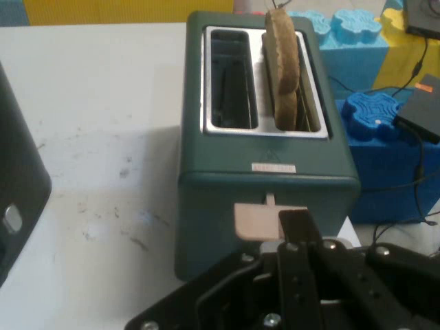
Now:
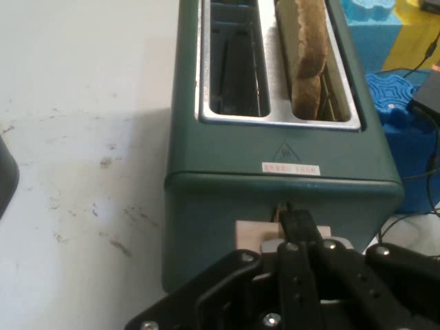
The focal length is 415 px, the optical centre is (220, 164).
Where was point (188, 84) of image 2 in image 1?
[195, 105]
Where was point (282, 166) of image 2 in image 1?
[267, 165]
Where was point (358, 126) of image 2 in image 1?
[326, 135]
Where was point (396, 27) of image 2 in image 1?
[383, 49]
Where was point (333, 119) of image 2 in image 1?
[309, 130]
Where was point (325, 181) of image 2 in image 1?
[300, 177]
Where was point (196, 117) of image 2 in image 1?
[201, 130]
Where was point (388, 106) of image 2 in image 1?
[375, 121]
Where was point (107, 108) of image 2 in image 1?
[123, 128]
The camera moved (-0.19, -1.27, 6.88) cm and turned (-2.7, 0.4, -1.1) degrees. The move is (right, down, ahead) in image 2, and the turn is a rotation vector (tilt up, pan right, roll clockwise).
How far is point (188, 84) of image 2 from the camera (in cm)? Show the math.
In image 1: (195, 105)
Lens distortion: small
With the camera's turn undone = (195, 105) rotated by (2.7, -0.4, 1.1) degrees = (193, 84)
Disparity in x = 193 - 188 = 5 px, too small to triangulate
Estimated depth ≈ 25.0 cm
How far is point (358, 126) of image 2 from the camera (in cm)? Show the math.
In image 1: (326, 135)
Lens distortion: small
With the camera's turn undone = (326, 135) rotated by (2.7, -0.4, 1.1) degrees = (324, 117)
Disparity in x = 324 - 358 = -34 px
Pixels from centre = 324 - 220 = 104 px
Depth = (focal length · move right - pixels from centre · move ahead) / disparity = (415 · (-0.19) - 104 · 6.88) / (-34) = (-78.85 - 715.52) / (-34) = -794.37 / (-34) = 23.4 cm
